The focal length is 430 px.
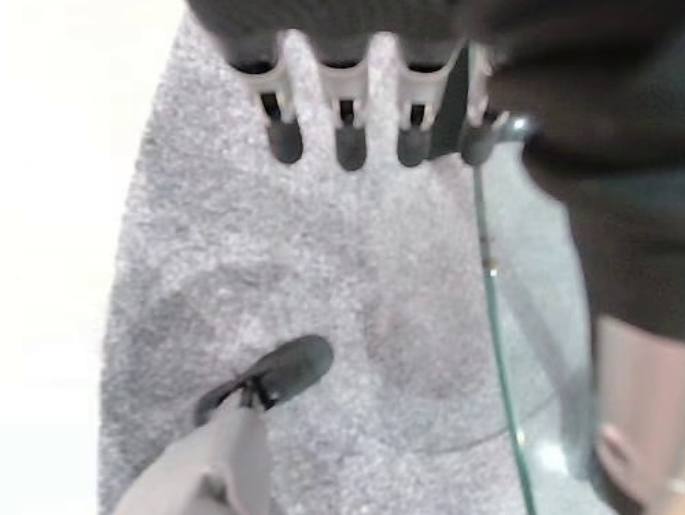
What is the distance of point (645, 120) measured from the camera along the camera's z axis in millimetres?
43

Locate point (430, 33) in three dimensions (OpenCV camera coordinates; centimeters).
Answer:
(1.8, -4.6, 8.6)

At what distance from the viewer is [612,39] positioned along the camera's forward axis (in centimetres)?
4.7

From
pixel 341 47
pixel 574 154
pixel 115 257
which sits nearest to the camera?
pixel 574 154

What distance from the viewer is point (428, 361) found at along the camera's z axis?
0.658 metres

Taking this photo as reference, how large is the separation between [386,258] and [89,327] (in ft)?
1.332

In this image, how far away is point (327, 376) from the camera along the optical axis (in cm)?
62.5

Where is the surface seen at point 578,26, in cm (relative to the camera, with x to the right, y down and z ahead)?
(2.8, -2.8, 5.0)

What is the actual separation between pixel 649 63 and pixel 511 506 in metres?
0.779

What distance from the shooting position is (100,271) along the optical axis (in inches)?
23.30

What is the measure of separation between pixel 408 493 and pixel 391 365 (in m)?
0.185

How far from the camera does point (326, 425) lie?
61.5 cm

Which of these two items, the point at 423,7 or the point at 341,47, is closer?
the point at 423,7

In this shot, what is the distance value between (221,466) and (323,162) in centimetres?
48.2

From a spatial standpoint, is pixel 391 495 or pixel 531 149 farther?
pixel 391 495

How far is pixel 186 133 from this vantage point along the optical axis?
0.632 m

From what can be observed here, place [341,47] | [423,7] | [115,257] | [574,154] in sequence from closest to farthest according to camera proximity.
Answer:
[574,154]
[423,7]
[341,47]
[115,257]

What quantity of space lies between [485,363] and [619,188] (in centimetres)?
68.4

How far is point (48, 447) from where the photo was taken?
56.0 cm

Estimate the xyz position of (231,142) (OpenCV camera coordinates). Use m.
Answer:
(-0.159, -0.167, 0.641)

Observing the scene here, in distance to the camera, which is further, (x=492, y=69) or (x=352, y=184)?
(x=352, y=184)

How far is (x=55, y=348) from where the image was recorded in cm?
57.3

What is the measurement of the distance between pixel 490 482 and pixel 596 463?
689 millimetres
